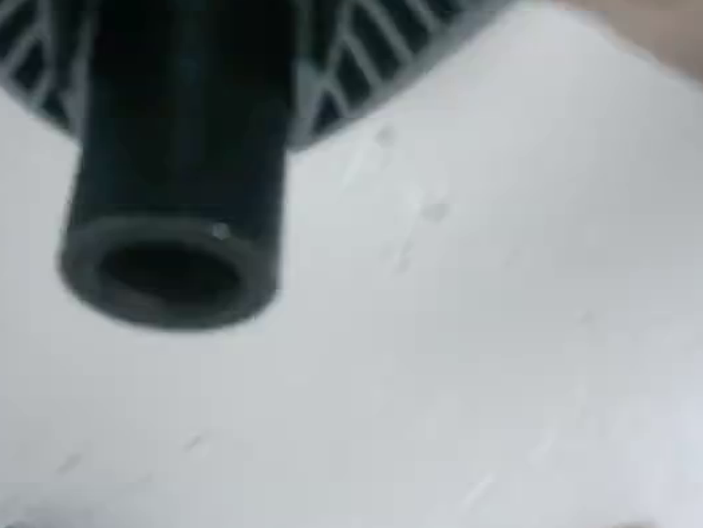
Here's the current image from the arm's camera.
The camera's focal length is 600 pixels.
| the surface at (348,394) depth from viewpoint | 0.266 m |
| the surface at (350,425)–the surface at (405,232) distance | 0.088 m |
| the surface at (82,430) distance from viewpoint | 0.250 m |
